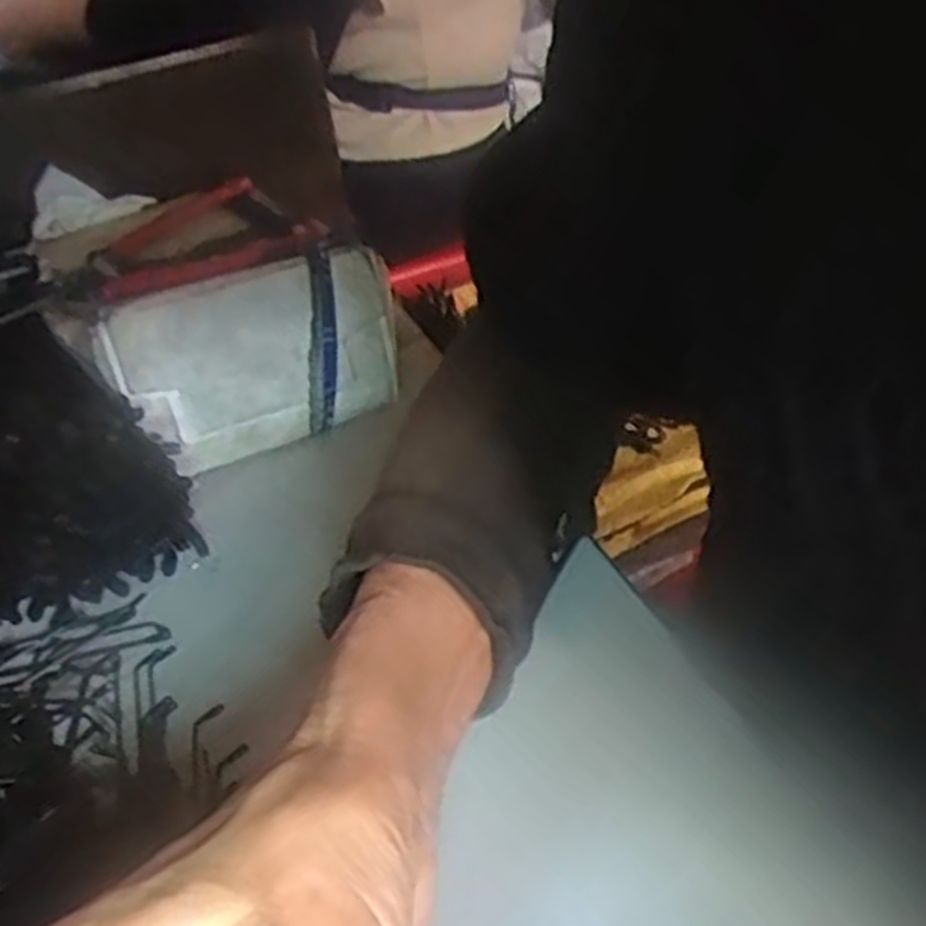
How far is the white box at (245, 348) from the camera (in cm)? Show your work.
Edge pixels: (101, 373), (392, 295)
True size ≈ 12.9 cm
Apparent size = √((392 - 101)² + (373 - 295)²) = 301 px
Focal length ≈ 1000 px
Depth = focal length · true size / apparent size = 1000 · 12.9 / 301 = 42.9 cm
